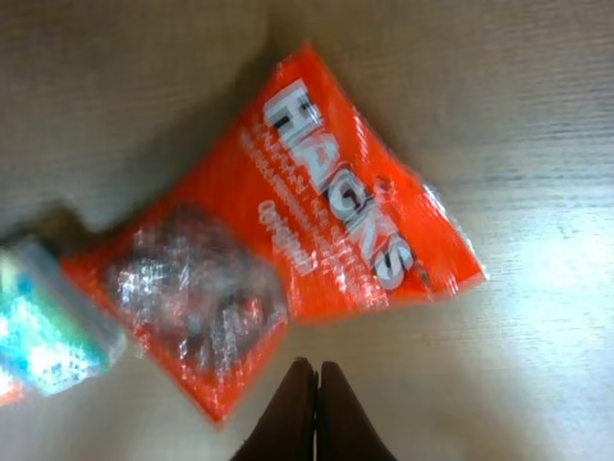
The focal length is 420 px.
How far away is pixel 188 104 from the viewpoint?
173mm

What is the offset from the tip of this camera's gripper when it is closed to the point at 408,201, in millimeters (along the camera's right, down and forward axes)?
(40, -46, 72)

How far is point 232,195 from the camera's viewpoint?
0.171 metres

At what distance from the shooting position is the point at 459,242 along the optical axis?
17.8 centimetres

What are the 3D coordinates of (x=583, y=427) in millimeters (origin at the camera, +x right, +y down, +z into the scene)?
(170, 121, 250)

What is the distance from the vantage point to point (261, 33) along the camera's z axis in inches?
6.23

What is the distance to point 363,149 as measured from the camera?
160 millimetres

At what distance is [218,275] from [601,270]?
7.17 inches

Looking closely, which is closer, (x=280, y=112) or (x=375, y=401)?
(x=280, y=112)

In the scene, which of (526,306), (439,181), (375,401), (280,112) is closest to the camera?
(280,112)

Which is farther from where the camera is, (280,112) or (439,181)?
(439,181)

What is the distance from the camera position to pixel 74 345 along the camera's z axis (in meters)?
0.209

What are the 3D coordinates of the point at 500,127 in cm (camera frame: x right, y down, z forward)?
(8.0, -4.2, 16.8)

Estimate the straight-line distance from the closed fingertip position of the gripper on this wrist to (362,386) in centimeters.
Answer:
16.4

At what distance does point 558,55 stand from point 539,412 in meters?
0.204

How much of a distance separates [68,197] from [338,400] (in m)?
0.179

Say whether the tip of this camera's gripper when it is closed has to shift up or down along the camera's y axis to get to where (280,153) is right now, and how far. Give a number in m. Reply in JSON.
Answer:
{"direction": "up", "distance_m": 0.065}

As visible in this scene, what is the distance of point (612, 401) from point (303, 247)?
21.3 cm

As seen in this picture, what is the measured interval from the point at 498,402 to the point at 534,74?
0.612 ft

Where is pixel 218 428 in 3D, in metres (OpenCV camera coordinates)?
(-0.058, 0.130, 0.273)

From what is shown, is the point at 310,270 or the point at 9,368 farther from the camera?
the point at 9,368

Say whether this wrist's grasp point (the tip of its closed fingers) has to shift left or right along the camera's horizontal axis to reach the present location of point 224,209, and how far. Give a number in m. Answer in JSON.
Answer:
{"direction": "left", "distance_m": 0.035}

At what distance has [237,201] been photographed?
171mm

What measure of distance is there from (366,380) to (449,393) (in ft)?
0.165

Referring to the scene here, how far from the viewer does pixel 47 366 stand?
217mm

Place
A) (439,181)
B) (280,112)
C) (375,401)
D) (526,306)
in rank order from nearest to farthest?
1. (280,112)
2. (439,181)
3. (526,306)
4. (375,401)

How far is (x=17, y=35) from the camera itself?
0.540 feet
